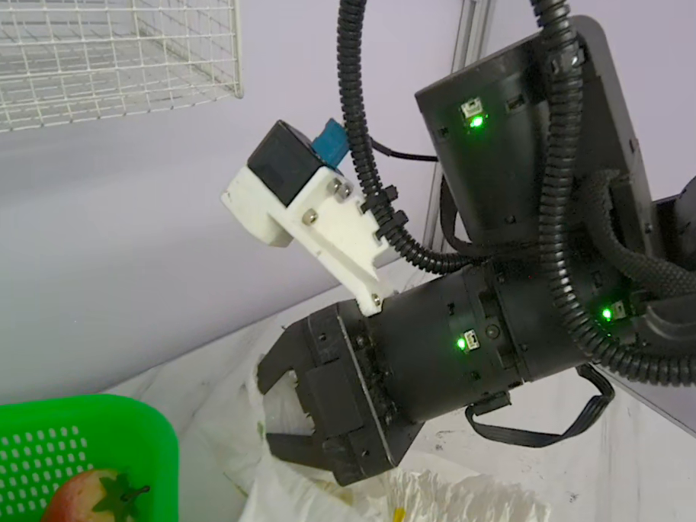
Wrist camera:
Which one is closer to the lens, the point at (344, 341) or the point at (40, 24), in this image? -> point at (344, 341)
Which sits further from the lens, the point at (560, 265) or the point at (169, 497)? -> point at (169, 497)
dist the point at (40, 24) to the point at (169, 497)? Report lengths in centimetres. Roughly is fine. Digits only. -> 32
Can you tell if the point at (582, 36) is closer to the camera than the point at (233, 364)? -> yes
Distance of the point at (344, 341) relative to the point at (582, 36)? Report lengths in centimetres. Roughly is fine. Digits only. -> 12
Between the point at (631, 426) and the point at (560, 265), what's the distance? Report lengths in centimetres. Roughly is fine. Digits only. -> 51
